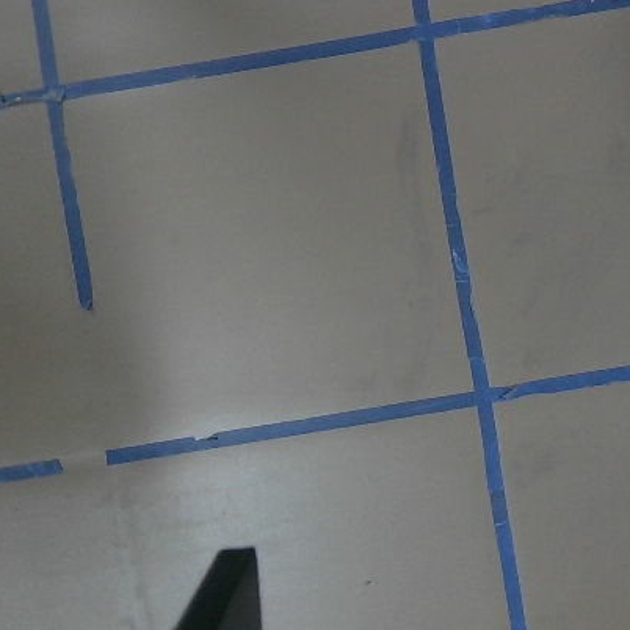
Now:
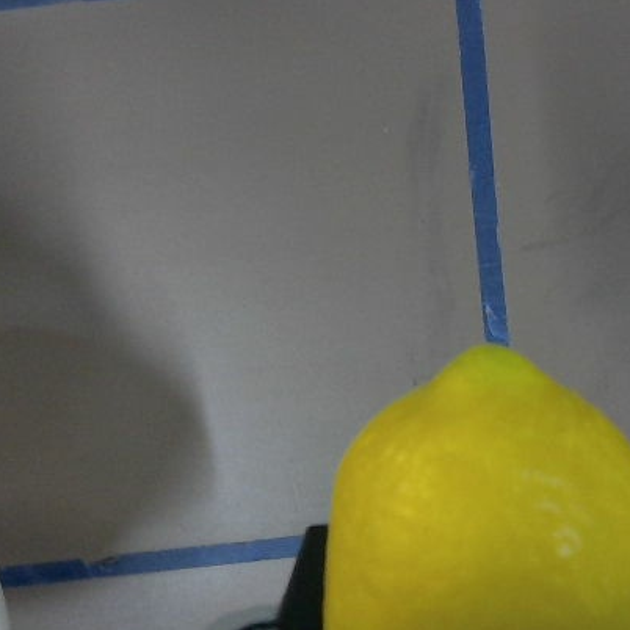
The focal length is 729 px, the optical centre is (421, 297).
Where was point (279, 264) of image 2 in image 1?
[320, 231]
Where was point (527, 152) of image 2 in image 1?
[472, 152]
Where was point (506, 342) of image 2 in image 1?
[468, 274]
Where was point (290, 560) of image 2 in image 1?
[333, 431]
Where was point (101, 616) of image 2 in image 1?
[206, 477]
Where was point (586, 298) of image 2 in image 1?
[517, 243]
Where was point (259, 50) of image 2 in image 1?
[304, 101]
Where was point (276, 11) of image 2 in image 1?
[313, 77]
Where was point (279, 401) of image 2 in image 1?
[322, 321]
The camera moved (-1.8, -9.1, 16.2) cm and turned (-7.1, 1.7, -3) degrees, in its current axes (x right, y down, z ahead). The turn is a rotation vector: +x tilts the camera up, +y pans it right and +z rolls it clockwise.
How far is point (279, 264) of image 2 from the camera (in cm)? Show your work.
Match in image 1: (320, 231)
Lens distortion: small
With the camera's turn undone = (320, 231) rotated by (7.1, -1.7, 3) degrees = (302, 132)
Disparity in y = 132 − 264 = -132 px
Pixels from centre = 132 − 297 = -165 px
Depth = (focal length × move down − pixels from centre × move ahead) ÷ disparity = (729 × (-9.1) − (-165) × 16.2) ÷ (-132) = (-6633.9 − (-2673)) ÷ (-132) = -3960.9 ÷ (-132) = 30.0 cm
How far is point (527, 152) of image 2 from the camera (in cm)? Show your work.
Match in image 1: (472, 152)
Lens distortion: small
With the camera's turn undone = (472, 152) rotated by (7.1, -1.7, 3) degrees = (462, 58)
Disparity in y = 58 − 152 = -94 px
Pixels from centre = 58 − 297 = -239 px
Depth = (focal length × move down − pixels from centre × move ahead) ÷ disparity = (729 × (-9.1) − (-239) × 16.2) ÷ (-94) = (-6633.9 − (-3871.8)) ÷ (-94) = -2762.1 ÷ (-94) = 29.4 cm
